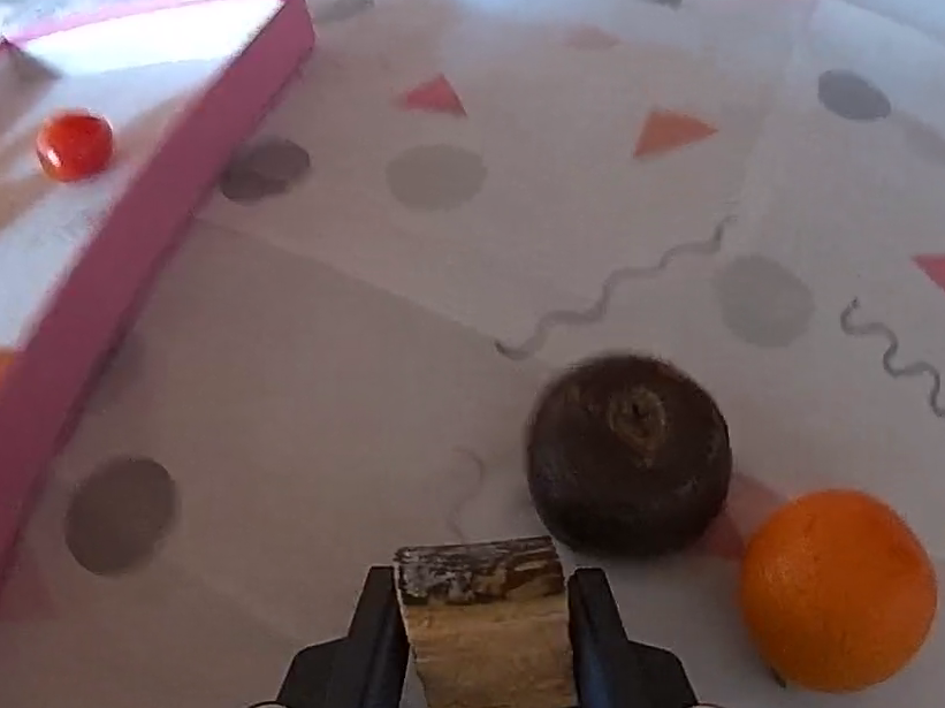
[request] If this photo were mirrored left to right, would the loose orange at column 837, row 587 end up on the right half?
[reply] no
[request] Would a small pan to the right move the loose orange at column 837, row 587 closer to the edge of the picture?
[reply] no
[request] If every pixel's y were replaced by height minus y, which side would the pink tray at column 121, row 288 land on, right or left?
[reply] left
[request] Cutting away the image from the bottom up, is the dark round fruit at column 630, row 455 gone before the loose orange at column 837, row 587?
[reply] no
